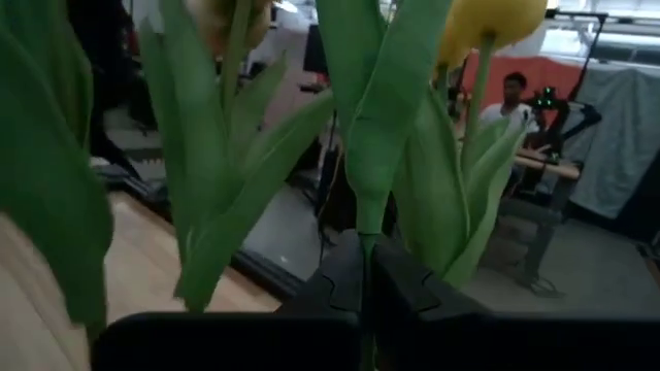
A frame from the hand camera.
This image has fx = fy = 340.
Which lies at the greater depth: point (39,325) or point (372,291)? point (39,325)
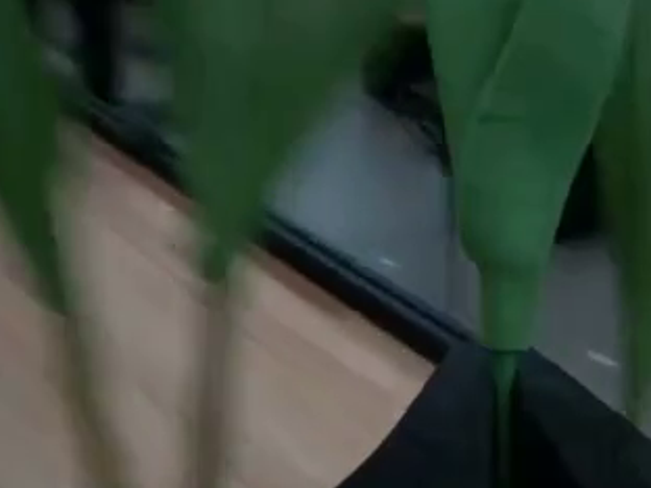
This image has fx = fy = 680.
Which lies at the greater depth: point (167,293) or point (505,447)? point (167,293)
